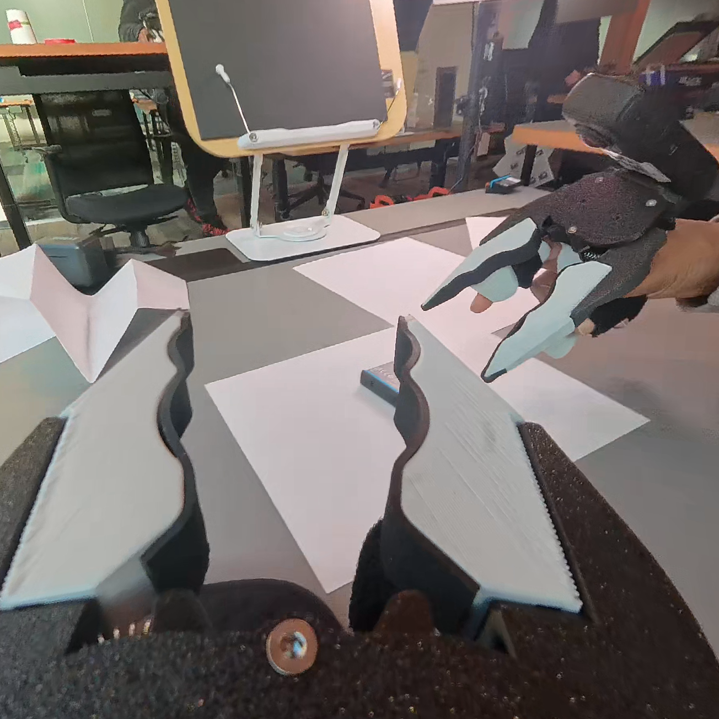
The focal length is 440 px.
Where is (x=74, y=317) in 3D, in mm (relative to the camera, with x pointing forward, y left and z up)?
(450, 314, 46)

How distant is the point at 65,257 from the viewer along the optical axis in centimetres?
52.4

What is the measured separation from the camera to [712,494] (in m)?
0.310

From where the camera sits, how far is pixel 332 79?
62.6 cm

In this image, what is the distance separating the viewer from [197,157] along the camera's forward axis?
101.95 inches

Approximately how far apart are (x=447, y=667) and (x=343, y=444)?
0.921 feet

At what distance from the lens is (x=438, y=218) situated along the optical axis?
843 millimetres

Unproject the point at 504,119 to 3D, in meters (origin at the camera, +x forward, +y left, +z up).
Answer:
(3.144, -0.933, 1.595)

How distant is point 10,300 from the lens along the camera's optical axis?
1.674ft

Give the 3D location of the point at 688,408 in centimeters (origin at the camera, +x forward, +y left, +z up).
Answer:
(38.6, -25.3, -3.9)

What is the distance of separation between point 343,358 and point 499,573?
0.366m

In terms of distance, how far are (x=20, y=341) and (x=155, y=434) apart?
0.479 m

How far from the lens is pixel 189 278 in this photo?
588 mm

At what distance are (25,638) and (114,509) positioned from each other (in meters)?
0.020

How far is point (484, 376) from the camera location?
32.9 centimetres

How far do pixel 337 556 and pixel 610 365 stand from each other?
0.317 metres

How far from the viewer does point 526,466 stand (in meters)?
0.087
